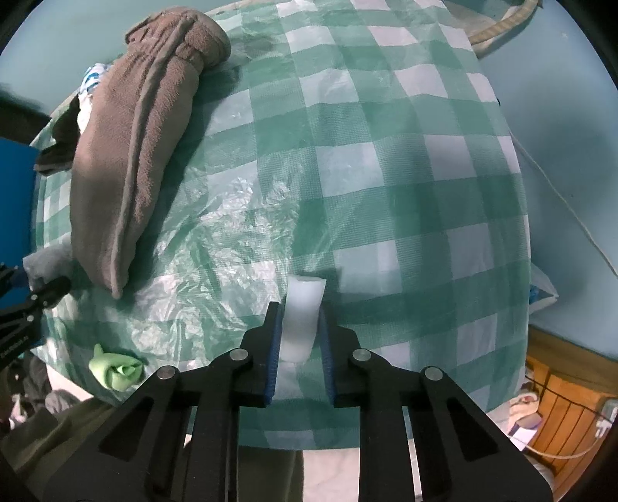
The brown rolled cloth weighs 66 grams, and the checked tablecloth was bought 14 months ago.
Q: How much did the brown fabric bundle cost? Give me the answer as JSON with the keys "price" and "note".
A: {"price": null, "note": "The price can't be told from the photo."}
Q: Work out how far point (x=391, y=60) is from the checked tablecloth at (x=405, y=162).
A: 87 mm
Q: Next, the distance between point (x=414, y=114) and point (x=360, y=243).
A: 93 mm
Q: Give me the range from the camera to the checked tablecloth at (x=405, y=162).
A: 123 mm
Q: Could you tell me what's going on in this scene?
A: A black two-fingered gripper reaches over a table covered in a green and white checked cloth, with a small white object between its jaws. A rolled brown cloth lies toward the upper left, and a crumpled light green item sits near the lower left. The surroundings include a pale blue background and something wooden in the lower right corner.
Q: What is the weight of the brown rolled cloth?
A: The brown rolled cloth weighs 66 grams.
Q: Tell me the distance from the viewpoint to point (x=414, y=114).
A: 122 mm
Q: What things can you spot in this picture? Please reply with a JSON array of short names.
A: ["checked tablecloth", "black gripper", "white object between the gripper's jaws", "rolled brown cloth", "crumpled light green item", "blue object at the left edge", "wooden item in the lower right", "white cable"]
